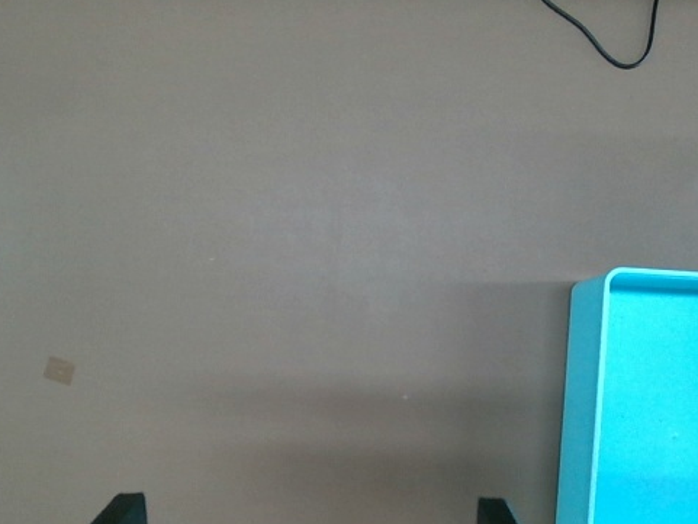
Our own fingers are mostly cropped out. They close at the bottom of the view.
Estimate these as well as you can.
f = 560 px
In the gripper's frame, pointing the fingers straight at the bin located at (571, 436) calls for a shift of 22.1 centimetres right and 10.6 centimetres down.
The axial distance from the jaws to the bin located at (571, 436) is 35.9 centimetres.
